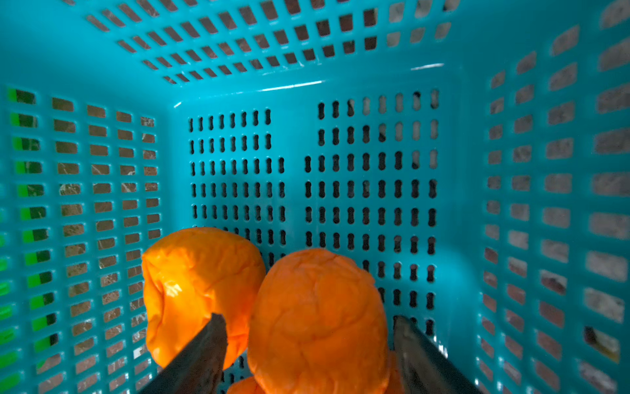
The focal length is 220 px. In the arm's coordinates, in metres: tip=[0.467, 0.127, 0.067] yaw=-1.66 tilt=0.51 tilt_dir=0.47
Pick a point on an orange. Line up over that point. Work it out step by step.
Orange: pixel (318, 330)
Spot straight below the gripper: (309, 324)
Gap right in the image ≈ 0.007 m
Gap up in the image ≈ 0.004 m
Image right, in the arm's axes = (cos(yaw), sin(yaw)) = (cos(-1.66), sin(-1.66)) = (-0.089, -0.996)
Image up, in the arm's axes = (-sin(yaw), cos(yaw)) = (0.996, -0.089)
Move = gap right × image right + gap up × image up = 0.007 × (-0.089, -0.996) + 0.004 × (0.996, -0.089) = (0.003, -0.007) m
Target = tip + move = (0.467, 0.127) + (0.003, -0.007) = (0.470, 0.120) m
Distance to move = √(0.003² + (-0.007)²) = 0.008 m
Lined up before the move (within 0.02 m)? 0.008 < 0.02, so yes
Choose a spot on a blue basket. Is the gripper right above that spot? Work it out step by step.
Blue basket: pixel (410, 134)
Spot straight below the gripper: (309, 324)
Gap right in the image ≈ 0.045 m
Gap up in the image ≈ 0.082 m
Image right, in the arm's axes = (cos(yaw), sin(yaw)) = (cos(-1.66), sin(-1.66)) = (-0.089, -0.996)
Image up, in the arm's axes = (-sin(yaw), cos(yaw)) = (0.996, -0.089)
Move = gap right × image right + gap up × image up = 0.045 × (-0.089, -0.996) + 0.082 × (0.996, -0.089) = (0.078, -0.052) m
Target = tip + move = (0.467, 0.127) + (0.078, -0.052) = (0.545, 0.075) m
Distance to move = √(0.078² + (-0.052)²) = 0.094 m
Lined up (within 0.02 m)? 0.094 ≥ 0.02, so no
